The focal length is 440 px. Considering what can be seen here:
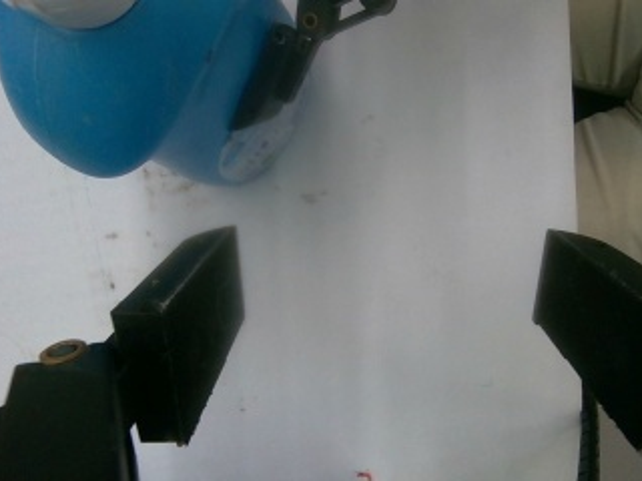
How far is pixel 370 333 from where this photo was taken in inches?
10.84

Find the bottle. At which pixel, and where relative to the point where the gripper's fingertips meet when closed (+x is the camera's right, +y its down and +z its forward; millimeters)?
[137, 85], offset (-59, -43, -10)

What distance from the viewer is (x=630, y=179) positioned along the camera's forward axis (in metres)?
0.36

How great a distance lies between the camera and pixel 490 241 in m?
0.26

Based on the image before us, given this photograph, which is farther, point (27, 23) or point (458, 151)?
point (458, 151)

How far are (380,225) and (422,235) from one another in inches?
1.05

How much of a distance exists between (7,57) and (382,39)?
0.20m

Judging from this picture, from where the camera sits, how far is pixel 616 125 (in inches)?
15.47

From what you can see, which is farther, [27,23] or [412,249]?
[412,249]

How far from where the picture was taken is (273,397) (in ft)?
0.94

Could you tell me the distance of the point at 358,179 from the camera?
0.26 metres

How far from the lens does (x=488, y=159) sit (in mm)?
257

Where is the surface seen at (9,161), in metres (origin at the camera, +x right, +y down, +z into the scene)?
(-0.192, -0.049, 0.279)

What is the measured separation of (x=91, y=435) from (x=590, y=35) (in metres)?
0.47

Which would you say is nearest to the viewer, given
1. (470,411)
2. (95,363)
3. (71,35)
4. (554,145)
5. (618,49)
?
(95,363)

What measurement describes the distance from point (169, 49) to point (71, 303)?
239 millimetres

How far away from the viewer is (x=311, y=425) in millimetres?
285

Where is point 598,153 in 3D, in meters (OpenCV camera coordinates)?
(0.254, -0.080, 0.381)
